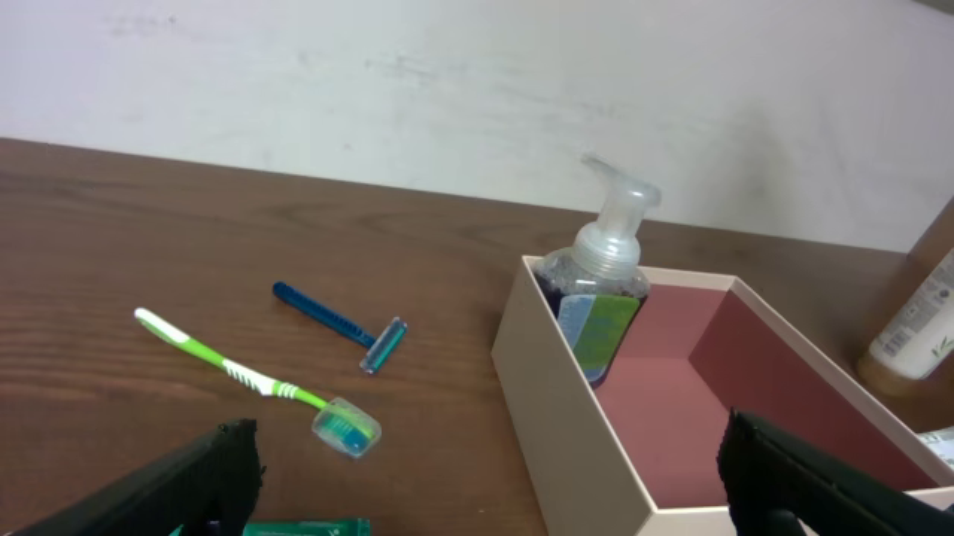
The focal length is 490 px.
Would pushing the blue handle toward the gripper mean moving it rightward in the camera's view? Yes.
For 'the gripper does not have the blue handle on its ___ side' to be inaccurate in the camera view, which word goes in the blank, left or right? Left.
